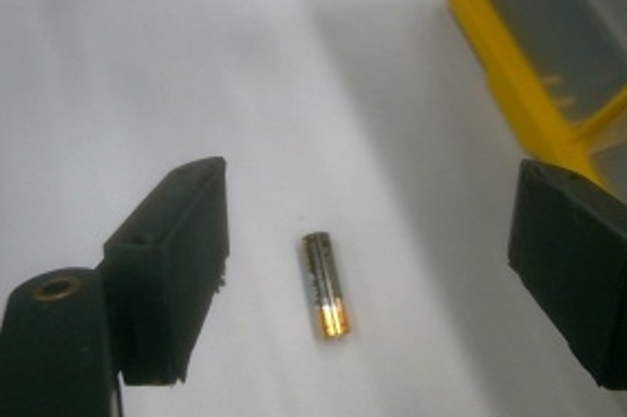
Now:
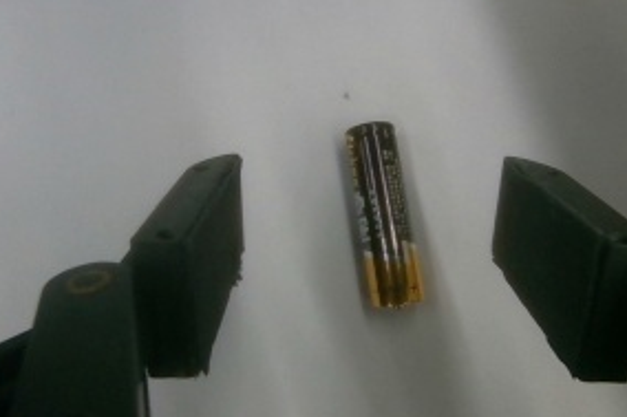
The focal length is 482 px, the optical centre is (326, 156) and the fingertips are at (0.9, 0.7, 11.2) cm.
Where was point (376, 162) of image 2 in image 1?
[320, 254]
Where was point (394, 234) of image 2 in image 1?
[331, 294]
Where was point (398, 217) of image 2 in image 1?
[333, 284]
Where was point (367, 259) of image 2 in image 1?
[316, 310]
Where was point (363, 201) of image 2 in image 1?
[313, 277]
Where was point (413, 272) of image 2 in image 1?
[344, 316]
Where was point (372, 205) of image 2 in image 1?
[318, 279]
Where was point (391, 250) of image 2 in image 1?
[330, 303]
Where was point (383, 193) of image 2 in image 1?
[324, 271]
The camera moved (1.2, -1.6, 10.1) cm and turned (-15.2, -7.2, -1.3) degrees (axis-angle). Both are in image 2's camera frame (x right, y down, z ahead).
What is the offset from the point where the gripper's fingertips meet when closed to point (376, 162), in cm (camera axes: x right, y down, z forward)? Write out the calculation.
Match in image 1: (320, 254)
Lens distortion: small
Without the rotation = (320, 254) rotated by (15.2, 7.2, 1.3) degrees = (380, 125)
Shift in y = 125 - 162 = -37 px
Pixels from centre = 125 - 156 = -31 px
Depth = (focal length · move down - pixels from centre · move ahead) / shift = (482 · (-1.6) - (-31) · 10.1) / (-37) = (-771.2 - (-313.1)) / (-37) = -458.1 / (-37) = 12.4 cm
Right of the camera = (x - centre x) · depth / focal length = (376 - 326) · 12.4 / 482 = 1.3 cm
Down from the camera = (y - centre y) · depth / focal length = (162 - 156) · 12.4 / 482 = 0.2 cm
From the fingertips = (right, down, depth) - fingertips = (1.3, 0.2, 12.4) - (0.9, 0.7, 11.2) = (0.4, -0.5, 1.2) cm
Between the fingers? maybe
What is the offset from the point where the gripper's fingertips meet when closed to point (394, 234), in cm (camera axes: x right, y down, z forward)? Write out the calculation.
Match in image 1: (331, 294)
Lens distortion: small
Without the rotation = (331, 294) rotated by (15.2, 7.2, 1.3) degrees = (389, 164)
Shift in y = 164 - 234 = -70 px
Pixels from centre = 164 - 156 = 8 px
Depth = (focal length · move down - pixels from centre · move ahead) / shift = (482 · (-1.6) - 8 · 10.1) / (-70) = (-771.2 - 80.8) / (-70) = -852 / (-70) = 12.2 cm
Right of the camera = (x - centre x) · depth / focal length = (394 - 326) · 12.2 / 482 = 1.7 cm
Down from the camera = (y - centre y) · depth / focal length = (234 - 156) · 12.2 / 482 = 2.0 cm
From the fingertips = (right, down, depth) - fingertips = (1.7, 2.0, 12.2) - (0.9, 0.7, 11.2) = (0.8, 1.3, 1.0) cm
Between the fingers? maybe
